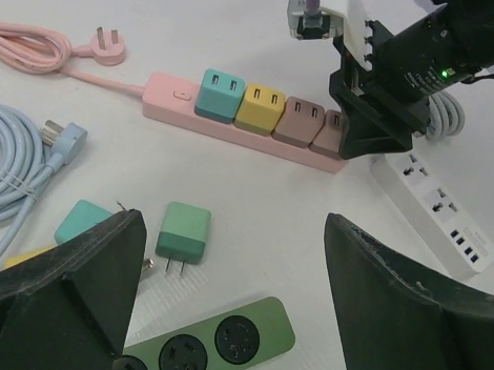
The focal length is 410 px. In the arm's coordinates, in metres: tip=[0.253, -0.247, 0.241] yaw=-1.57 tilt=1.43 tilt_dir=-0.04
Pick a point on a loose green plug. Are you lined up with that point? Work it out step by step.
Loose green plug: pixel (184, 235)
Going straight down, the gripper lands at: (165, 328)
Offset right in the image ≈ 0.005 m
Offset up in the image ≈ 0.073 m
Image right, in the arm's axes = (cos(yaw), sin(yaw)) = (cos(-1.57), sin(-1.57)) = (0.001, -1.000)
Image up, in the arm's axes = (-sin(yaw), cos(yaw)) = (1.000, 0.001)
Move = offset right · image right + offset up · image up = 0.005 · (0.001, -1.000) + 0.073 · (1.000, 0.001) = (0.073, -0.005) m
New position = tip + move = (0.253, -0.247) + (0.073, -0.005) = (0.326, -0.252) m
Length of the move = √(0.073² + (-0.005)²) = 0.073 m
Lined up (within 0.02 m)? 0.073 ≥ 0.02, so no
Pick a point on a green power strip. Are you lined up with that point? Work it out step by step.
Green power strip: pixel (196, 358)
Going straight down, the gripper lands at: (165, 328)
Offset right in the image ≈ 0.023 m
Offset up in the image ≈ -0.025 m
Image right, in the arm's axes = (cos(yaw), sin(yaw)) = (cos(-1.57), sin(-1.57)) = (0.001, -1.000)
Image up, in the arm's axes = (-sin(yaw), cos(yaw)) = (1.000, 0.001)
Move = offset right · image right + offset up · image up = 0.023 · (0.001, -1.000) + (-0.025) · (1.000, 0.001) = (-0.025, -0.023) m
New position = tip + move = (0.253, -0.247) + (-0.025, -0.023) = (0.228, -0.270) m
Length of the move = √((-0.025)² + (-0.023)²) = 0.034 m
Lined up (within 0.02 m)? 0.034 ≥ 0.02, so no
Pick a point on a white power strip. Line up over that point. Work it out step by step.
White power strip: pixel (436, 207)
Going straight down, the gripper lands at: (165, 328)
Offset right in the image ≈ 0.276 m
Offset up in the image ≈ 0.139 m
Image right, in the arm's axes = (cos(yaw), sin(yaw)) = (cos(-1.57), sin(-1.57)) = (0.001, -1.000)
Image up, in the arm's axes = (-sin(yaw), cos(yaw)) = (1.000, 0.001)
Move = offset right · image right + offset up · image up = 0.276 · (0.001, -1.000) + 0.139 · (1.000, 0.001) = (0.139, -0.276) m
New position = tip + move = (0.253, -0.247) + (0.139, -0.276) = (0.392, -0.523) m
Length of the move = √(0.139² + (-0.276)²) = 0.309 m
Lined up to begin with (within 0.02 m)? 0.309 ≥ 0.02, so no
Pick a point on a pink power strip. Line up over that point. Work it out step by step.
Pink power strip: pixel (173, 97)
Going straight down, the gripper lands at: (165, 328)
Offset right in the image ≈ -0.020 m
Offset up in the image ≈ 0.219 m
Image right, in the arm's axes = (cos(yaw), sin(yaw)) = (cos(-1.57), sin(-1.57)) = (0.001, -1.000)
Image up, in the arm's axes = (-sin(yaw), cos(yaw)) = (1.000, 0.001)
Move = offset right · image right + offset up · image up = -0.020 · (0.001, -1.000) + 0.219 · (1.000, 0.001) = (0.219, 0.020) m
New position = tip + move = (0.253, -0.247) + (0.219, 0.020) = (0.472, -0.227) m
Length of the move = √(0.219² + 0.020²) = 0.220 m
Lined up to begin with (within 0.02 m)? 0.220 ≥ 0.02, so no
